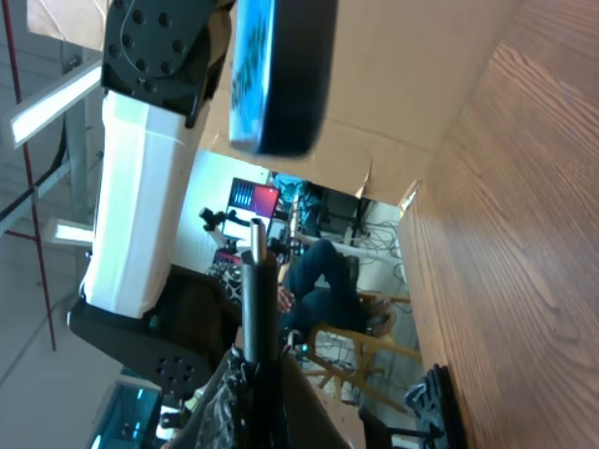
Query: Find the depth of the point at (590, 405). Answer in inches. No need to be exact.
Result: 15
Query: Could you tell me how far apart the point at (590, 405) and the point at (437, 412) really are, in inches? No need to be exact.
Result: 8
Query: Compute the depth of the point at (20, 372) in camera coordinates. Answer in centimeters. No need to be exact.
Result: 475
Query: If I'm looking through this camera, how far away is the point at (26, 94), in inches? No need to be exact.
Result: 141
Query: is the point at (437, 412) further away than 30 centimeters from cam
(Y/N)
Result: Y
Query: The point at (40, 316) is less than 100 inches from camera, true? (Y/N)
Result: N
